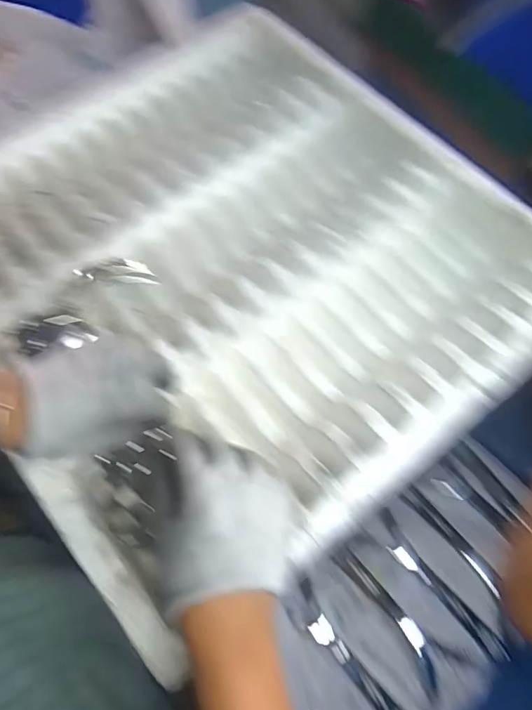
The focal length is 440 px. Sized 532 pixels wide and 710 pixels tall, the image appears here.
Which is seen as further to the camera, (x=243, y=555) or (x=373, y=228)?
(x=373, y=228)

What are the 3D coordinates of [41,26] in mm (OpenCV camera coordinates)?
(-359, -514, 658)

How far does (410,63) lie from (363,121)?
2.146 ft

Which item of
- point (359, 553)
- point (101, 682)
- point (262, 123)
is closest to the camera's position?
point (101, 682)

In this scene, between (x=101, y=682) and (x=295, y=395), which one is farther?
(x=295, y=395)

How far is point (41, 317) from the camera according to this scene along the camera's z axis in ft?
1.29

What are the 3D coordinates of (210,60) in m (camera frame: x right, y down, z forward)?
(-0.077, -0.369, 0.557)

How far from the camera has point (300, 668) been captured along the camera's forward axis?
0.52 metres

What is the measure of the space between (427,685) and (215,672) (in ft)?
1.38

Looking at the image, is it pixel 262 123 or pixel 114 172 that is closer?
pixel 114 172

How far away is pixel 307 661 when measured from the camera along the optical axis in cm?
52.5

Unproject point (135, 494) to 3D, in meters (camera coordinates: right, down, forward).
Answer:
(-0.116, 0.121, 0.357)

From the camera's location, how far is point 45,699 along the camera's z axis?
191 millimetres

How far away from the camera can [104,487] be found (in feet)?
1.16

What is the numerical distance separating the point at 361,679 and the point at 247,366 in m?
0.41

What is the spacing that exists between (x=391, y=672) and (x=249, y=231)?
21.53 inches

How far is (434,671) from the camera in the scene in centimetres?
54.1

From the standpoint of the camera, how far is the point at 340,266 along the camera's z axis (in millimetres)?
465

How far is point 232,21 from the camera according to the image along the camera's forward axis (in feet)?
1.89

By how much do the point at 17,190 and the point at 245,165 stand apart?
27.2cm

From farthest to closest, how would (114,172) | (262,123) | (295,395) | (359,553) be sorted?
(359,553), (262,123), (114,172), (295,395)

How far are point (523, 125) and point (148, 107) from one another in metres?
0.91

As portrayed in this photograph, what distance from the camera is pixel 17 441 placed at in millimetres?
277
